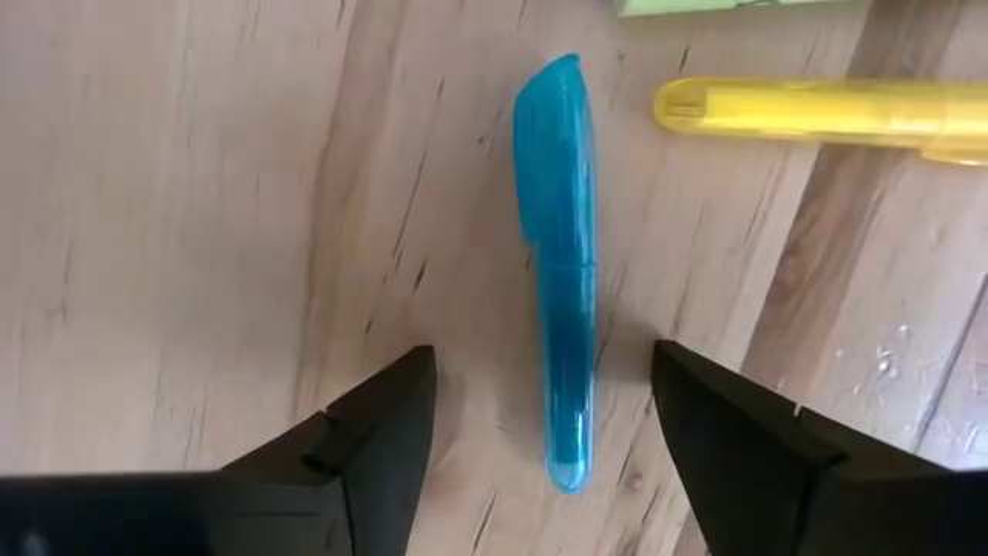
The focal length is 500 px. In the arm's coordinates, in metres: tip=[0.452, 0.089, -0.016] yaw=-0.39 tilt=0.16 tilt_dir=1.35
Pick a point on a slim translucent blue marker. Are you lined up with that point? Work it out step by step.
Slim translucent blue marker: pixel (559, 264)
Where the gripper would land: (553, 366)
Error right in the image ≈ 0.000 m
Error up in the image ≈ 0.025 m
Image right, in the arm's axes = (cos(yaw), sin(yaw)) = (cos(-0.39), sin(-0.39)) = (0.925, -0.380)
Image up, in the arm's axes = (-sin(yaw), cos(yaw)) = (0.380, 0.925)
Move = error right · image right + error up · image up = 0.000 · (0.925, -0.380) + 0.025 · (0.380, 0.925) = (0.010, 0.023) m
Target = tip + move = (0.452, 0.089) + (0.010, 0.023) = (0.462, 0.112) m
Length of the move = √(0.010² + 0.023²) = 0.025 m
Lined up (within 0.02 m)? 0.025 ≥ 0.02, so no
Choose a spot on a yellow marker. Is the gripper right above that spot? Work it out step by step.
Yellow marker: pixel (817, 113)
Where the gripper would land: (553, 366)
Error right in the image ≈ 0.043 m
Error up in the image ≈ 0.051 m
Image right, in the arm's axes = (cos(yaw), sin(yaw)) = (cos(-0.39), sin(-0.39)) = (0.925, -0.380)
Image up, in the arm's axes = (-sin(yaw), cos(yaw)) = (0.380, 0.925)
Move = error right · image right + error up · image up = 0.043 · (0.925, -0.380) + 0.051 · (0.380, 0.925) = (0.059, 0.031) m
Target = tip + move = (0.452, 0.089) + (0.059, 0.031) = (0.511, 0.120) m
Length of the move = √(0.059² + 0.031²) = 0.067 m
Lined up (within 0.02 m)? 0.067 ≥ 0.02, so no
